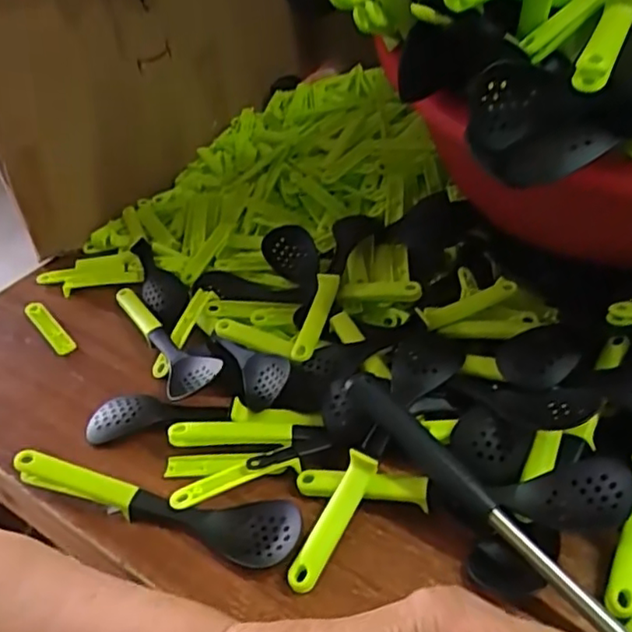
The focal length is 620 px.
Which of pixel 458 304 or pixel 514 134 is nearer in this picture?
pixel 514 134

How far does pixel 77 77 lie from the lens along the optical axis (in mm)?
688

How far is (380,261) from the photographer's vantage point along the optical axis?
49.5 cm

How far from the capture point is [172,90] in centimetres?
73.9

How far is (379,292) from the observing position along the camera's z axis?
1.503 feet

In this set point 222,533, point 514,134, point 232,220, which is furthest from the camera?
point 232,220

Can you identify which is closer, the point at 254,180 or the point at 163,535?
the point at 163,535

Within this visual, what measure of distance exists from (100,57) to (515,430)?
1.781ft

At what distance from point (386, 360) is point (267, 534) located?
0.134m

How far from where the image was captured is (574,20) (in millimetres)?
321

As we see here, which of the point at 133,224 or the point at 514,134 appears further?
the point at 133,224

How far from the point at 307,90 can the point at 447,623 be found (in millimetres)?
583

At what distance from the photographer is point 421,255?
0.496 m

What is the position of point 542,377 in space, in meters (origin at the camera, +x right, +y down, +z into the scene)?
(0.131, 0.035, 0.358)

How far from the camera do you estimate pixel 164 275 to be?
1.694 feet

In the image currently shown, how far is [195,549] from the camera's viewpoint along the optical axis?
342mm

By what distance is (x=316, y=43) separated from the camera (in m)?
0.830

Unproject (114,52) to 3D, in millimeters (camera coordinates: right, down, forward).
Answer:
(-200, -262, 616)

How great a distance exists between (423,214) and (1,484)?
36.9 centimetres

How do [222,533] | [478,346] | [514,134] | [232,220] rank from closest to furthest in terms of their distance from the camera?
[514,134]
[222,533]
[478,346]
[232,220]

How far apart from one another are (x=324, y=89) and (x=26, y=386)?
42.1cm

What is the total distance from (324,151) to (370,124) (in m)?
0.053

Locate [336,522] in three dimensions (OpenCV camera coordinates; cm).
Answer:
(1.1, 11.1, 33.2)
